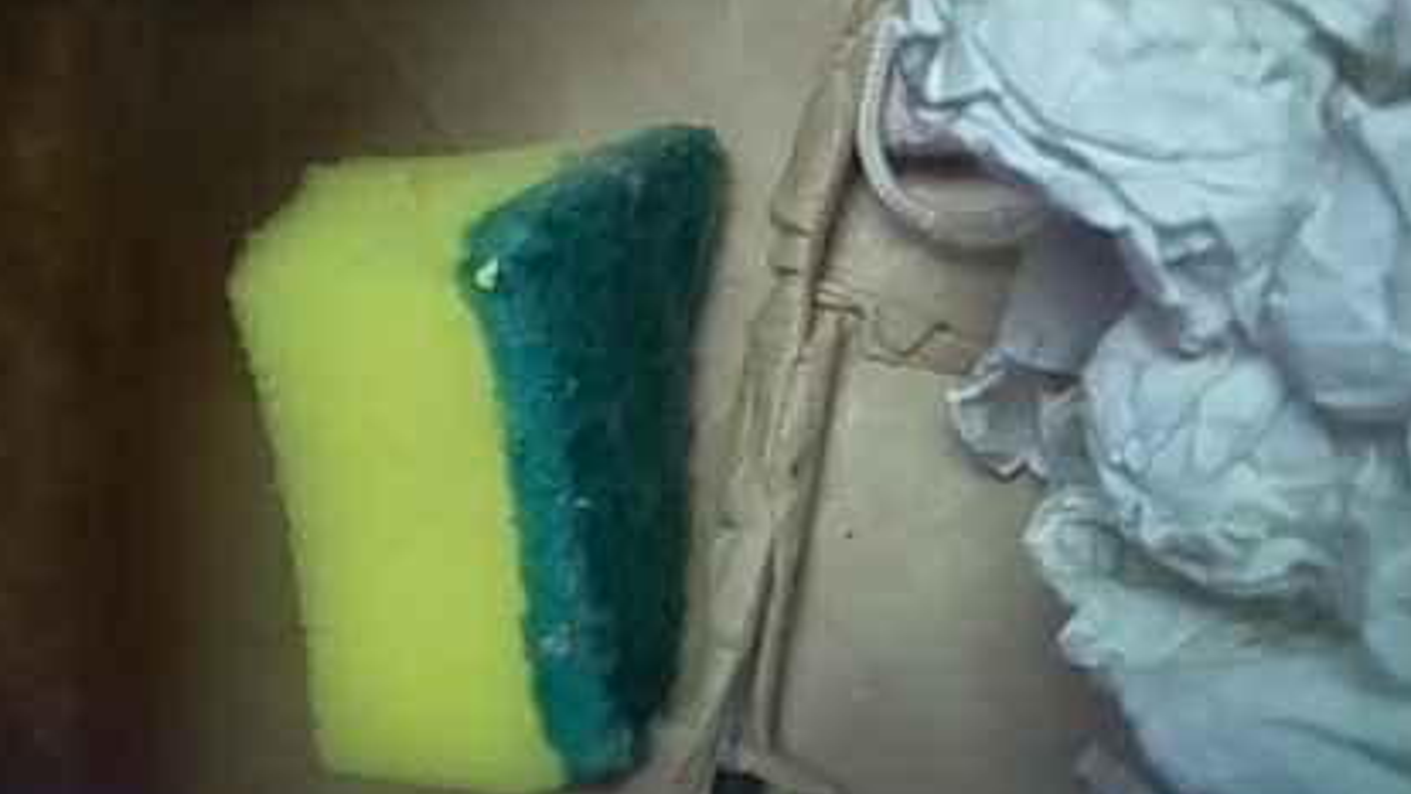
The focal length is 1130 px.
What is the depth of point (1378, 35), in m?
0.055
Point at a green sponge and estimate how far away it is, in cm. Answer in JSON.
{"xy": [465, 325], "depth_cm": 8.2}
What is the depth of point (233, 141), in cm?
12.9
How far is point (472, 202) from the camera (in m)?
0.087
